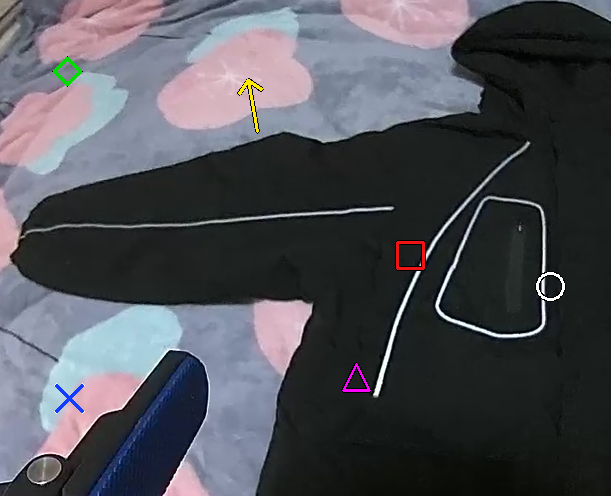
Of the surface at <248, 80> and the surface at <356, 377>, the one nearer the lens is the surface at <356, 377>.
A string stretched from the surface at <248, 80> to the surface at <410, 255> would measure 39 centimetres.
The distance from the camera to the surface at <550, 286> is 48 centimetres.
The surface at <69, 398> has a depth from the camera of 51 centimetres.
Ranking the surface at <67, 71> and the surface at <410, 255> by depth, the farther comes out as the surface at <67, 71>.
